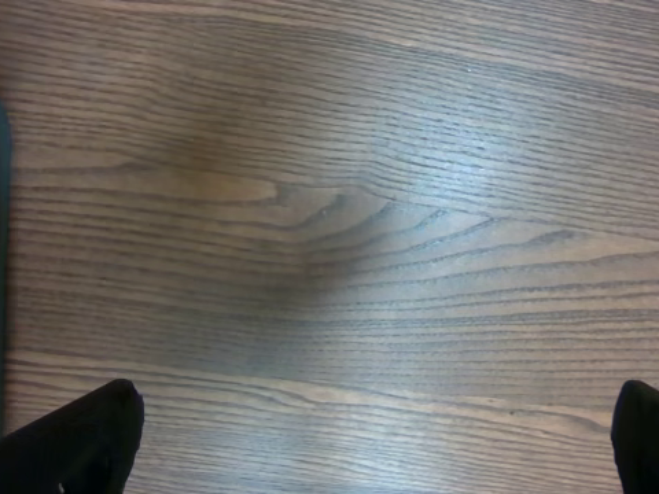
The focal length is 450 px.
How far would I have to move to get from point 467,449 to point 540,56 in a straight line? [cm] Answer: 25.5 cm.
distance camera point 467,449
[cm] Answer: 29.4 cm.
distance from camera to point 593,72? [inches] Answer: 9.9 in.
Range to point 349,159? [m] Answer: 0.263 m.
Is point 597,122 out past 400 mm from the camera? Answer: No.
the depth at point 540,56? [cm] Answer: 25.1 cm.
